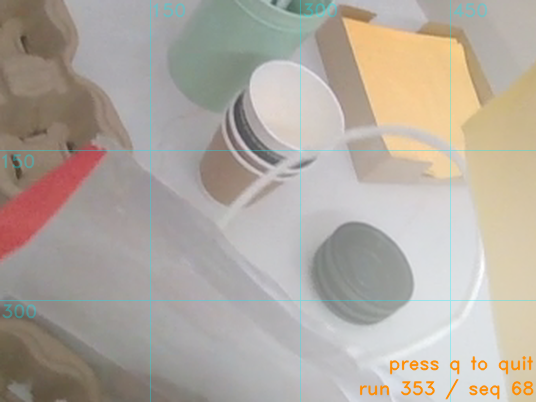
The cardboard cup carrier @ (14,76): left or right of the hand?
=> left
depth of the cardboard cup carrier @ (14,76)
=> 46 cm
